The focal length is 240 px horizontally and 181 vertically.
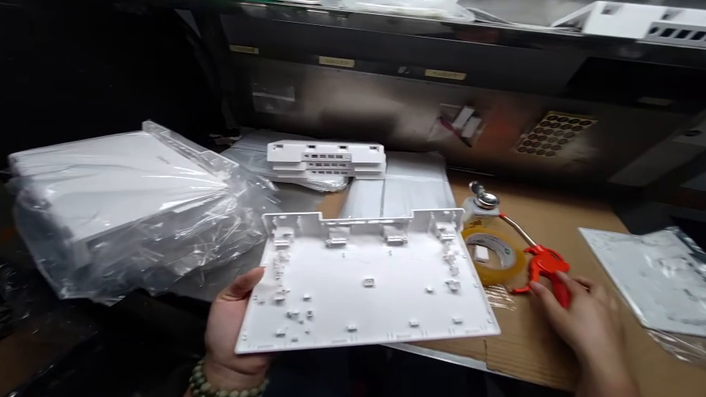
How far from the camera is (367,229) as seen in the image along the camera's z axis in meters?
0.293

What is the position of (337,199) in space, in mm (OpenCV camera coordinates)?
(-32, 0, 537)

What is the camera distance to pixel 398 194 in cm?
49.5

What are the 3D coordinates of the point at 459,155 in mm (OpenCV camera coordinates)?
(280, -150, 611)

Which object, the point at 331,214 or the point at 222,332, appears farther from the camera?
the point at 331,214

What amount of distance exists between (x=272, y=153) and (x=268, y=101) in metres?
0.243

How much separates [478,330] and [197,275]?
1.215ft

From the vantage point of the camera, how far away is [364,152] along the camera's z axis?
491mm

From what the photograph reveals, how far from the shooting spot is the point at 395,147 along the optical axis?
64.6 centimetres

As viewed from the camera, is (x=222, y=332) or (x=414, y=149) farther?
(x=414, y=149)

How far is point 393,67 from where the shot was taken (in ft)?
1.563

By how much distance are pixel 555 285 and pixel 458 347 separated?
0.211m

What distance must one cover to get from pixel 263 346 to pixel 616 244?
640 millimetres

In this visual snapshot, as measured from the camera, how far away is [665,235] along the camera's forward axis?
44.5cm

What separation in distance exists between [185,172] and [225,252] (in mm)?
167

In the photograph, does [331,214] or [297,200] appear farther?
[297,200]

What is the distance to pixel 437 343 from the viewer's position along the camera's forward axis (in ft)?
1.071

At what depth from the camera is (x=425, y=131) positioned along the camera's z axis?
23.33 inches

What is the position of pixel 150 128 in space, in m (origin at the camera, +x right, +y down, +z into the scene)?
(-0.307, -0.143, 0.393)

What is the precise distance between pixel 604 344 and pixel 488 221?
239mm

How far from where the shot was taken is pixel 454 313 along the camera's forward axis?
0.235 meters
